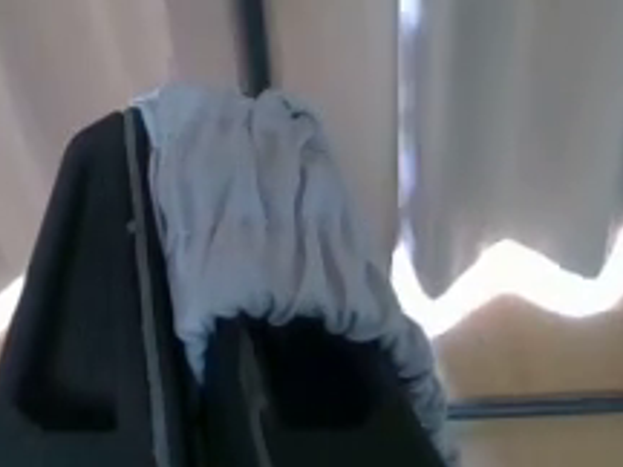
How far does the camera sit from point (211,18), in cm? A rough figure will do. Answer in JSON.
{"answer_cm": 90}

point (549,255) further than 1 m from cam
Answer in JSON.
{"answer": true}

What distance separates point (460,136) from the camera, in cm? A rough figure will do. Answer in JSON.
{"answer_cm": 107}

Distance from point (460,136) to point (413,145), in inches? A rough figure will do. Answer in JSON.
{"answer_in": 2}

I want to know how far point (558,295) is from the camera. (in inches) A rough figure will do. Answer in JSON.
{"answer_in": 50}

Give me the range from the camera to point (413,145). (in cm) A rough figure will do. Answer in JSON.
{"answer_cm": 107}

